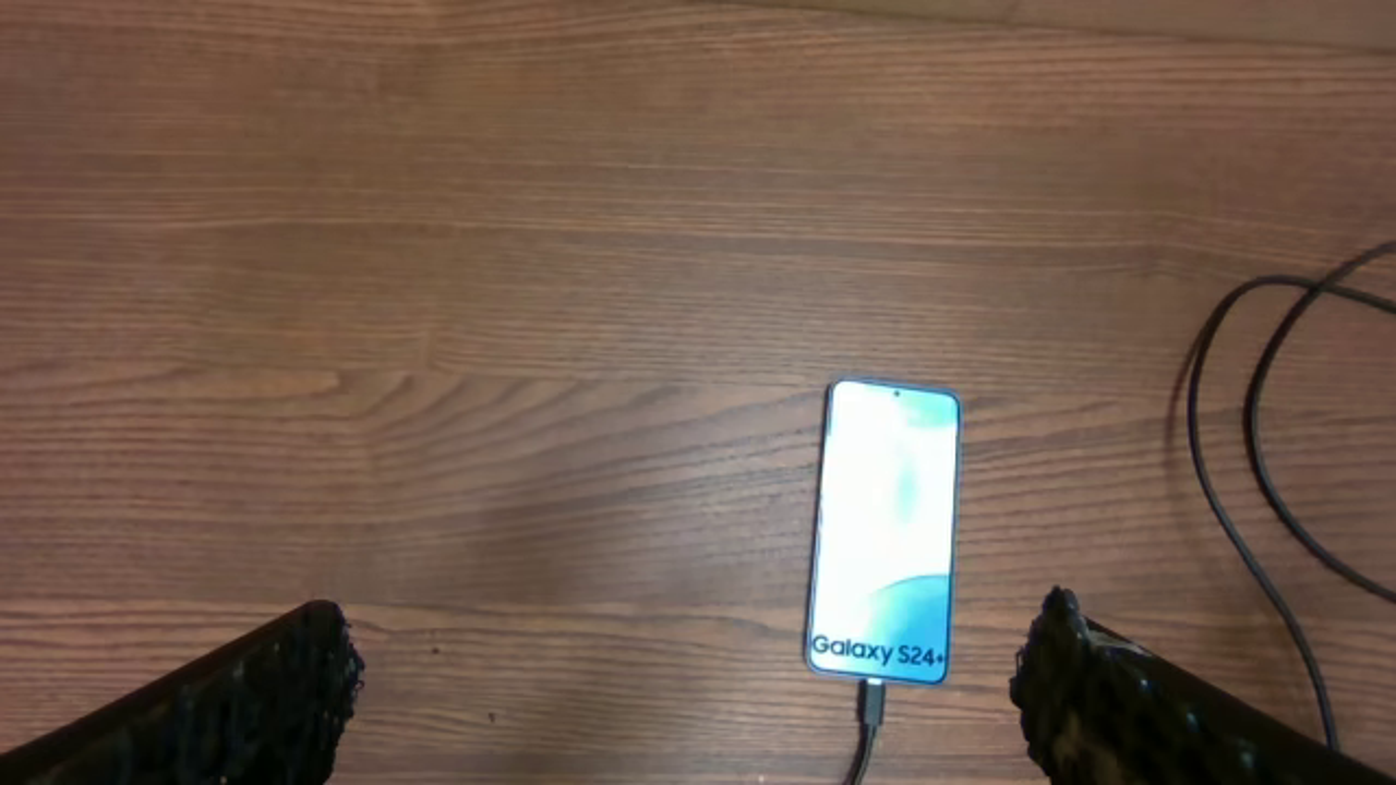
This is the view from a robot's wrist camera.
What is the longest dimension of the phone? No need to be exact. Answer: 158 mm
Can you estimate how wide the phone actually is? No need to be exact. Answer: 75 mm
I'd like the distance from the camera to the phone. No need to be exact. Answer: 391 mm
